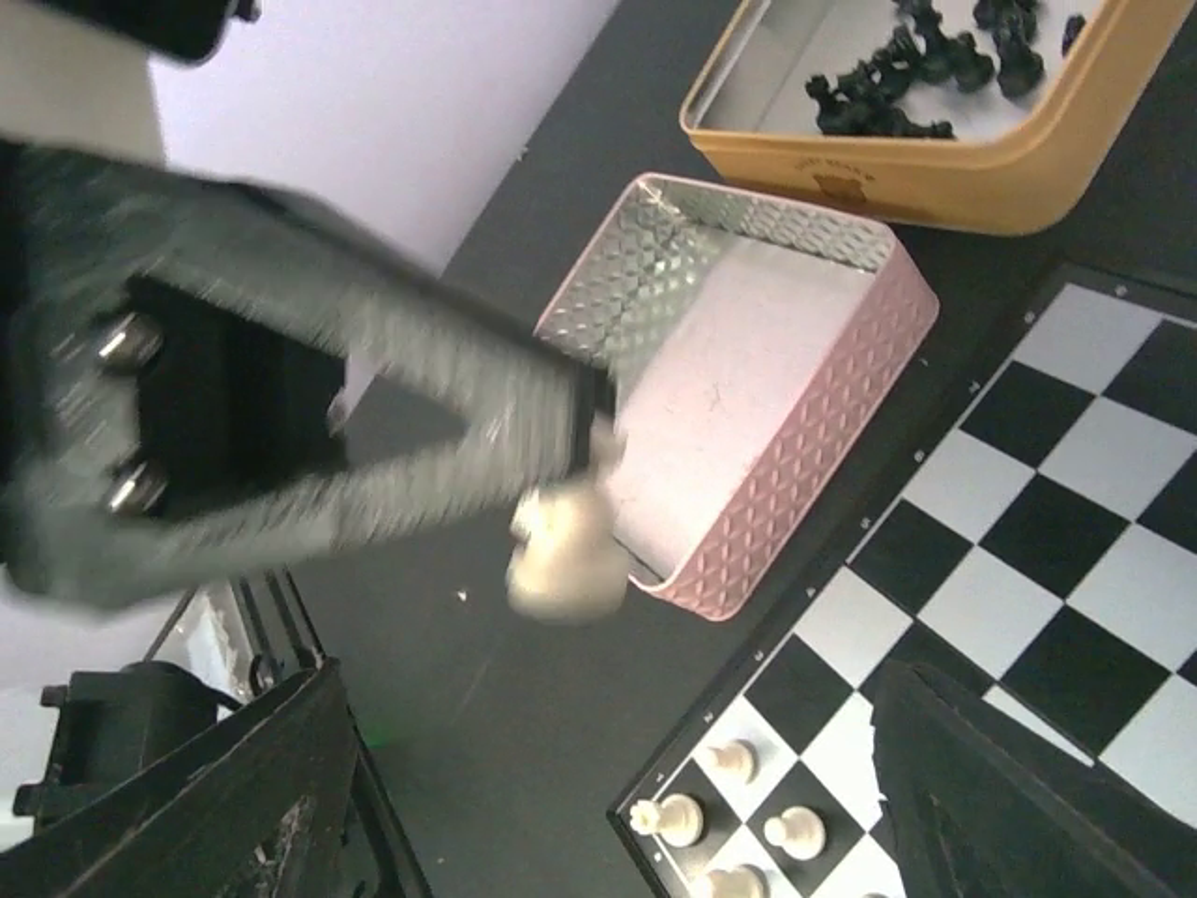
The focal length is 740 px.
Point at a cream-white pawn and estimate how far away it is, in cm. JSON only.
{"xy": [734, 762], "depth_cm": 26.5}
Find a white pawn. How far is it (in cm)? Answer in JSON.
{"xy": [799, 833], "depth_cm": 23.9}
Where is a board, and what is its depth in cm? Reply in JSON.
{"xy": [1023, 562], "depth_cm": 23.5}
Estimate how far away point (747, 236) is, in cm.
38.9
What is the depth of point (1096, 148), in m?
0.277
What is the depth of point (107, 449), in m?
0.106
